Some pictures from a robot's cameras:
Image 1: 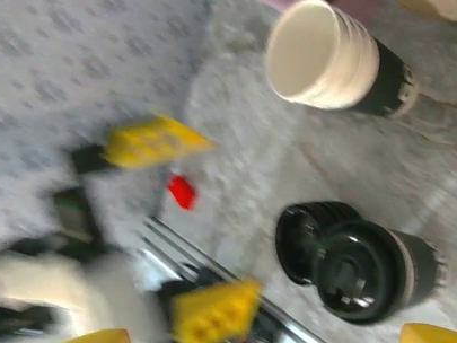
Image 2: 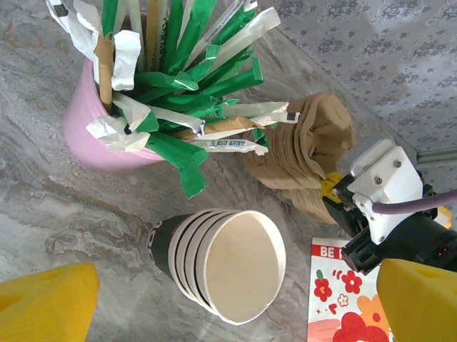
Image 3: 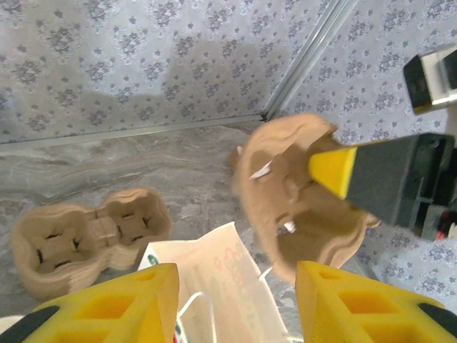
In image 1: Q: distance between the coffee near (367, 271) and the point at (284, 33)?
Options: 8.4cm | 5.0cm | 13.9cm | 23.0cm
23.0cm
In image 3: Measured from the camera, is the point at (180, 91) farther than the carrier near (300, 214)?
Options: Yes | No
Yes
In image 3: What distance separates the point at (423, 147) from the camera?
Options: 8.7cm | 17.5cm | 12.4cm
17.5cm
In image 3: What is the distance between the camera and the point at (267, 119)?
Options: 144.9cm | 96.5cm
96.5cm
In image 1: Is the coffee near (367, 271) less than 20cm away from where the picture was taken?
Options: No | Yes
No
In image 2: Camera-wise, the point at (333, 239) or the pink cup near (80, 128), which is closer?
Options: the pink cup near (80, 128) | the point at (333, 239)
the pink cup near (80, 128)
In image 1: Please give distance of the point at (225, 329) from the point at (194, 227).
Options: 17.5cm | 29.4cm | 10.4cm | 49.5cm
49.5cm
